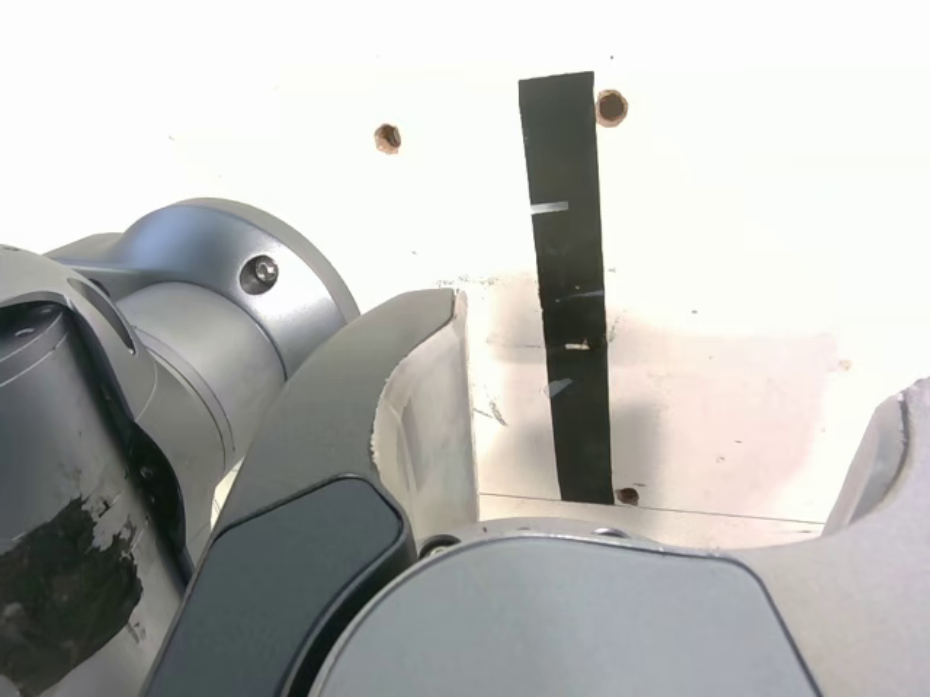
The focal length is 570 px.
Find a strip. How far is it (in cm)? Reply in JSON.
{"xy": [557, 105], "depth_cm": 15.4}
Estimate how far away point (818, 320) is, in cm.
16.2
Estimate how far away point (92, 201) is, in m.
0.213
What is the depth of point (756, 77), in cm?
13.8
